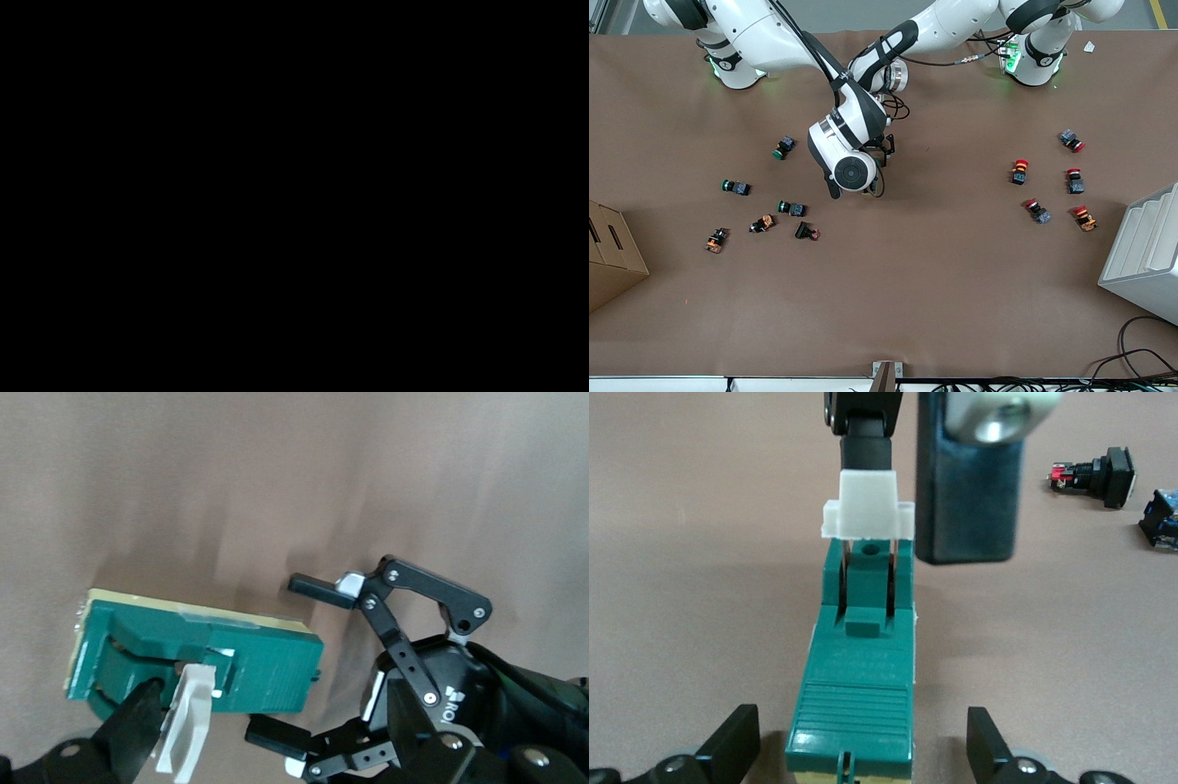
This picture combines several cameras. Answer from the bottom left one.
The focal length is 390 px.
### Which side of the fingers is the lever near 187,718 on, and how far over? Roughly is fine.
0.03 m left

